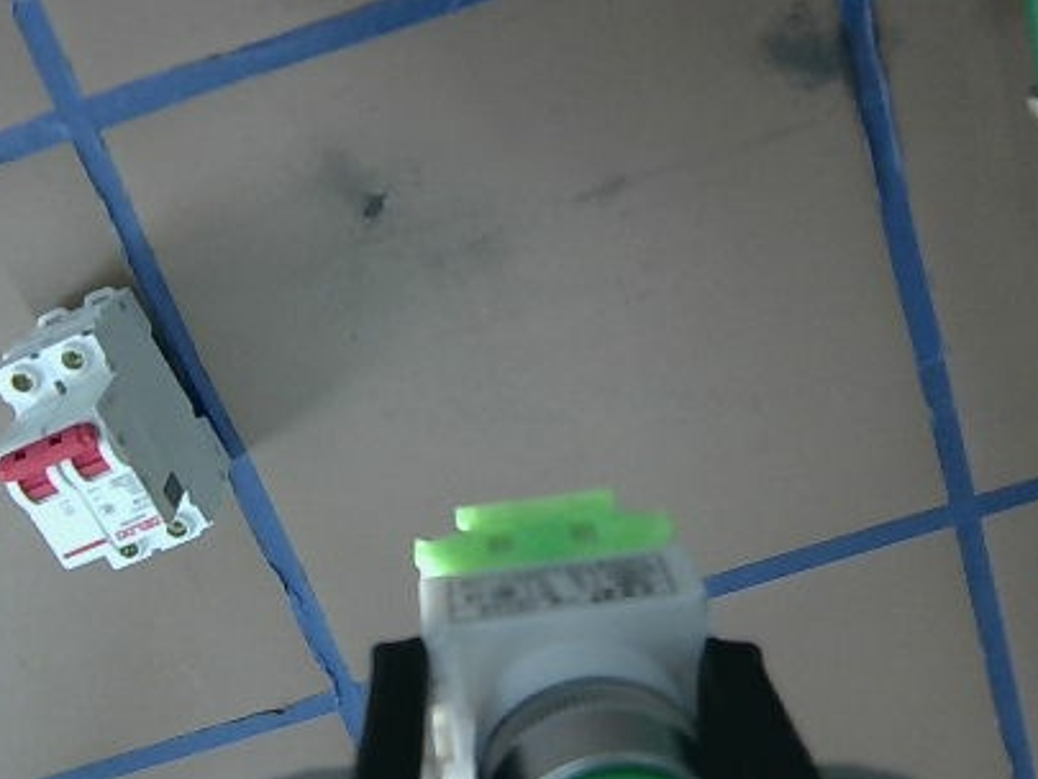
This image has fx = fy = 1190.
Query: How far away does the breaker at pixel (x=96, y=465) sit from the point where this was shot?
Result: 36.3 cm
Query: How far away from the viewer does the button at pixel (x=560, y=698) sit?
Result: 14.0 cm
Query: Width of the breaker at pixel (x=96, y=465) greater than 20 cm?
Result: No
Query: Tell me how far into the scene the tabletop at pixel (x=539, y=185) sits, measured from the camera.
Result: 39.2 cm
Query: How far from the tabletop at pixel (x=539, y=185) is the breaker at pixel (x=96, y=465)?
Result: 16.6 cm
